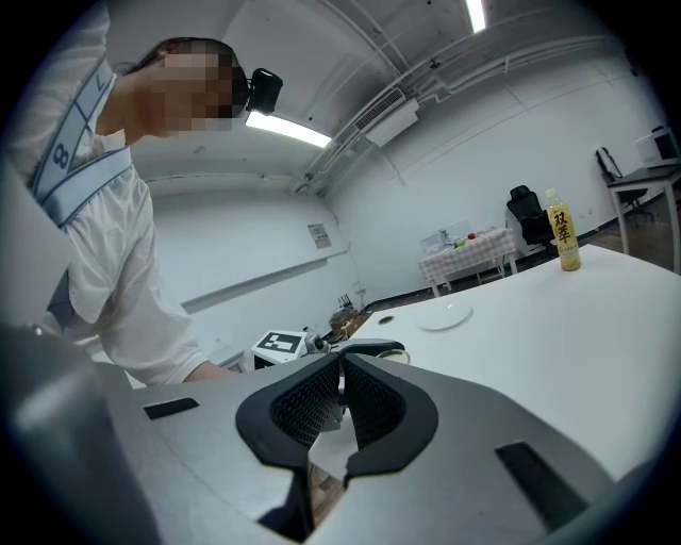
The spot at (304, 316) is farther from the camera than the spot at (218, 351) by 3.8 feet.
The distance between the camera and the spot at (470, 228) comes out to 5.4 feet.
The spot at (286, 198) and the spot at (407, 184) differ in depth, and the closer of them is the spot at (407, 184).
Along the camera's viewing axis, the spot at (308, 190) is 10.7 feet out.
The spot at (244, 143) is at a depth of 5.6 feet.
